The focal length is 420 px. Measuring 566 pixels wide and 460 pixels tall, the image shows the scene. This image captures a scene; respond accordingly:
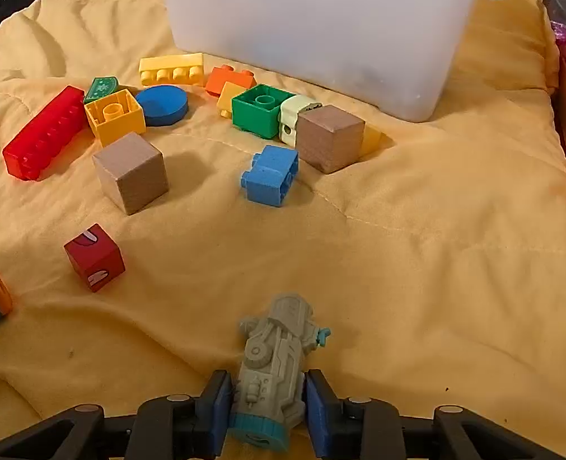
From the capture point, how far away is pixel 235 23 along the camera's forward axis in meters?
0.30

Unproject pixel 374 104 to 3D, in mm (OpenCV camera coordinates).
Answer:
(68, -95, 300)

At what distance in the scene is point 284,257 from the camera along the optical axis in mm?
199

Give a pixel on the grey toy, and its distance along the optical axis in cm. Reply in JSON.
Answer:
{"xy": [274, 374], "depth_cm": 12.8}

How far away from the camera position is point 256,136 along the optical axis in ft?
0.86

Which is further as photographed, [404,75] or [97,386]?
[404,75]

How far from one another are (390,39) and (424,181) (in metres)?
0.10

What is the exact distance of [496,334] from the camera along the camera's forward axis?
0.17 m

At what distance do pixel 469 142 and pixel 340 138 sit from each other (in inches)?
4.09

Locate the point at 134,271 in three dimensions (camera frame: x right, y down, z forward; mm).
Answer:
(-71, 19, 191)

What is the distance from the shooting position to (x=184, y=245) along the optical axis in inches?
7.95

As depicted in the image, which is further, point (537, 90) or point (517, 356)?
point (537, 90)

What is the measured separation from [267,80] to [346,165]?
0.383 ft

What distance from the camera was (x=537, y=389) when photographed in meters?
0.15

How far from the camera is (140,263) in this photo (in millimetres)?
194

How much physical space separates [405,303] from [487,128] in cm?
18.0

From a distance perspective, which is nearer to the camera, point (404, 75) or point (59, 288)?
point (59, 288)

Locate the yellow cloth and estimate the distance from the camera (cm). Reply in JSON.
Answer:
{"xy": [439, 245], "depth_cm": 20.7}

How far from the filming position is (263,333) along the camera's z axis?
0.14 m
